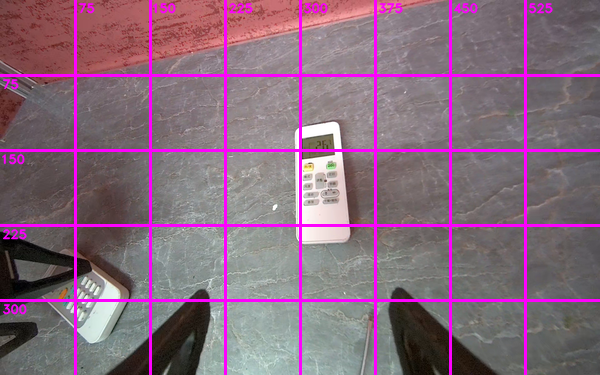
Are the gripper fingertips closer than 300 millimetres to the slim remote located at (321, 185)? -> Yes
